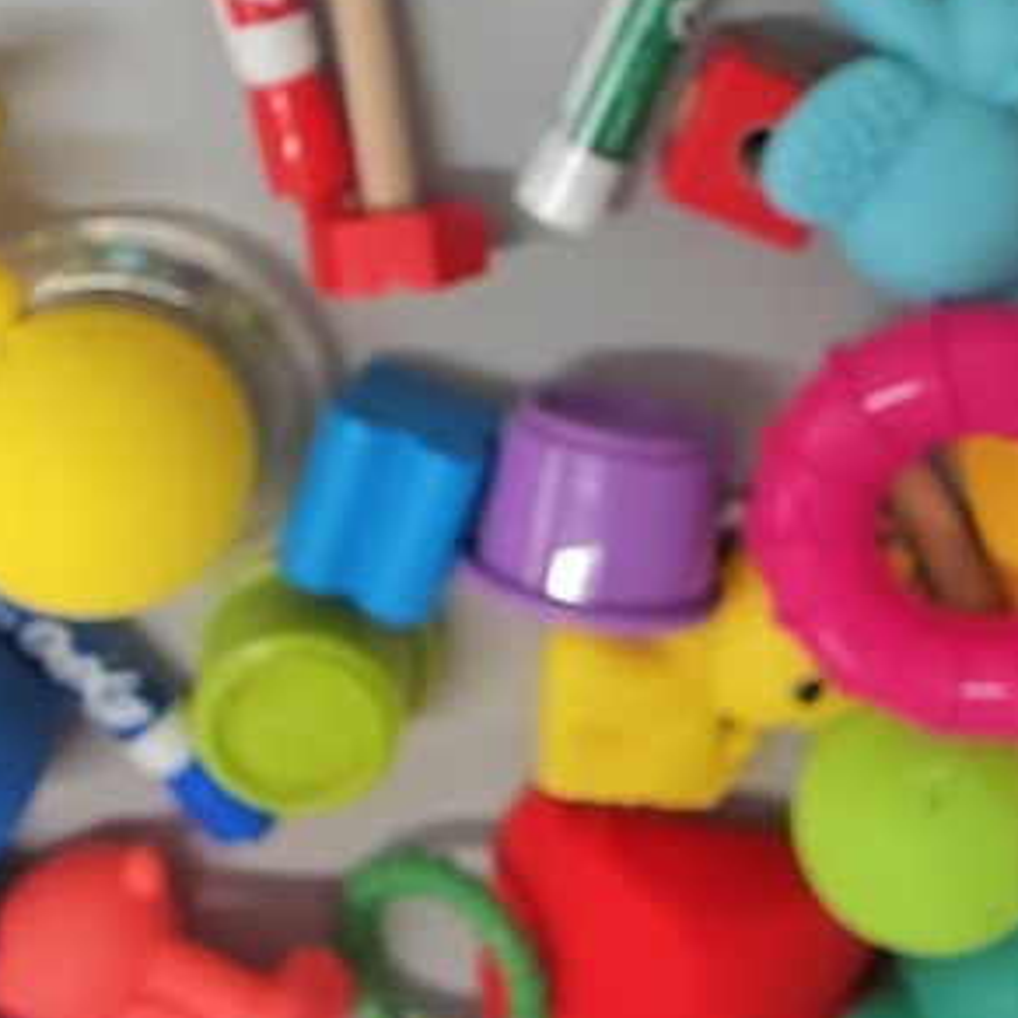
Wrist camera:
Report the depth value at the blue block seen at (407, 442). 36.6 centimeters
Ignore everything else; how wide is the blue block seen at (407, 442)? 3.7 centimeters
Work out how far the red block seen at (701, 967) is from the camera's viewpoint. 39.4 centimeters
